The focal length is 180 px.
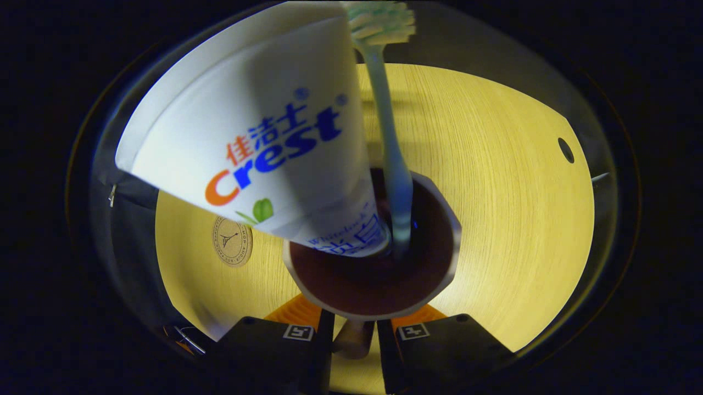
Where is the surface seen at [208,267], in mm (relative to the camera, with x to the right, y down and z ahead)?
(-238, 123, 200)

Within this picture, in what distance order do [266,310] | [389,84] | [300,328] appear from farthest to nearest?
[389,84], [266,310], [300,328]

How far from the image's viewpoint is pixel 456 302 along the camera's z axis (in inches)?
5.02

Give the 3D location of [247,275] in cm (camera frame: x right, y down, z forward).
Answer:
(-13.5, 10.8, 18.1)

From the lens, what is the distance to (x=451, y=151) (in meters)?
0.16

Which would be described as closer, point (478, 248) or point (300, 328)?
point (300, 328)

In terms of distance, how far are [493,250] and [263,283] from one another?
262 mm

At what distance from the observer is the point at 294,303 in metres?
0.09

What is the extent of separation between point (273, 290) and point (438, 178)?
0.23 metres

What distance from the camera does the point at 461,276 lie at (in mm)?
133

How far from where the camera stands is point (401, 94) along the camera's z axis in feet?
0.60

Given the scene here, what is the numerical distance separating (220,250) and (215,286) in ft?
0.27

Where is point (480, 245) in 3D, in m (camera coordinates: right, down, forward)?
(0.125, 0.048, 0.134)

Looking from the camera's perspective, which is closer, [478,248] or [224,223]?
[478,248]

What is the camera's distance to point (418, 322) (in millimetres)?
68

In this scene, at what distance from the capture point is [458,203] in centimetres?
14.7

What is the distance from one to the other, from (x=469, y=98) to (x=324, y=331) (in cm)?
31.2

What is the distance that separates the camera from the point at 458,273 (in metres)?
0.13

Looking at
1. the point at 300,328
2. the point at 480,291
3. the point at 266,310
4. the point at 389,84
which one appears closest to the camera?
the point at 300,328

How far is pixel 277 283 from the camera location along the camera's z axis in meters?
0.17

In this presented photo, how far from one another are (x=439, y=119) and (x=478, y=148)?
0.194ft

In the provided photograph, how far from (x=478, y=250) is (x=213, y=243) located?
0.35 meters

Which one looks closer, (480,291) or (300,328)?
(300,328)
